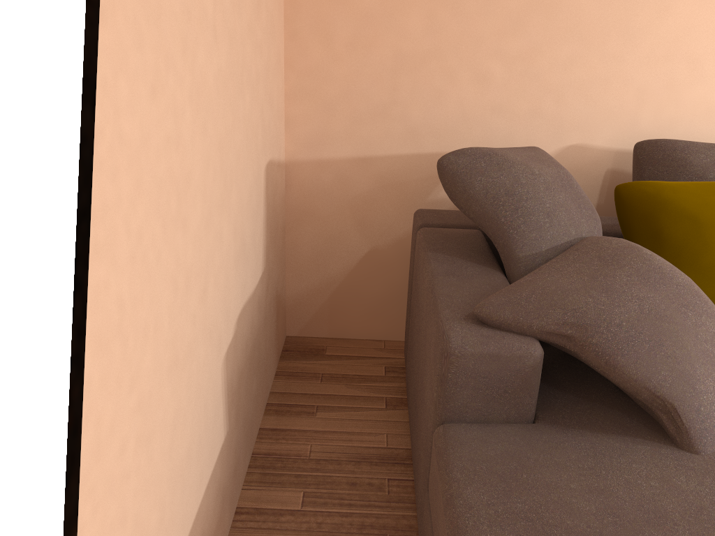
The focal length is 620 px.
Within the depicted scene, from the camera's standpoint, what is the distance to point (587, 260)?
1796 mm

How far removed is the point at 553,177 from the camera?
6.93 ft

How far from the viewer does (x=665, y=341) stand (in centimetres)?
151

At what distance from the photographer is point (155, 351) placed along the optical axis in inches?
45.7

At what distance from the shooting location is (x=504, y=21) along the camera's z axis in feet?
8.47

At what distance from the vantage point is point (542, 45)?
2612mm

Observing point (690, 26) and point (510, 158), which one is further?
point (690, 26)

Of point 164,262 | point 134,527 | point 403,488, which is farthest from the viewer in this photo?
point 403,488

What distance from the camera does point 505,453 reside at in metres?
1.45

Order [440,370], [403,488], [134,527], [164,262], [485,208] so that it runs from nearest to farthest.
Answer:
[134,527], [164,262], [440,370], [485,208], [403,488]

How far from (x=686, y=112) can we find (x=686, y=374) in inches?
65.9

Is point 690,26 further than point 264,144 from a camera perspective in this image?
Yes

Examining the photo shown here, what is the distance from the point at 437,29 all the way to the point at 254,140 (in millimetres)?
1041

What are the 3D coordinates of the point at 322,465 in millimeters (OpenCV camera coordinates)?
(-124, 709, 2226)

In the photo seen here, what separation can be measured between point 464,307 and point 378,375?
1.18m

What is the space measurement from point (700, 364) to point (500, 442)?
53cm

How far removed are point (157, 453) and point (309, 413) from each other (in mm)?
1354

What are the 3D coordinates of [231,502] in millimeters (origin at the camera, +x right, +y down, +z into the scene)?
(-394, 732, 1934)

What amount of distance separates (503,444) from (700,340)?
1.91ft

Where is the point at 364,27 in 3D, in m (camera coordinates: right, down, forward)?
(0.03, -1.01, 2.61)

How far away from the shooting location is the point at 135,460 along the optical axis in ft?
3.54

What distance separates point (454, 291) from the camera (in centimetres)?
182
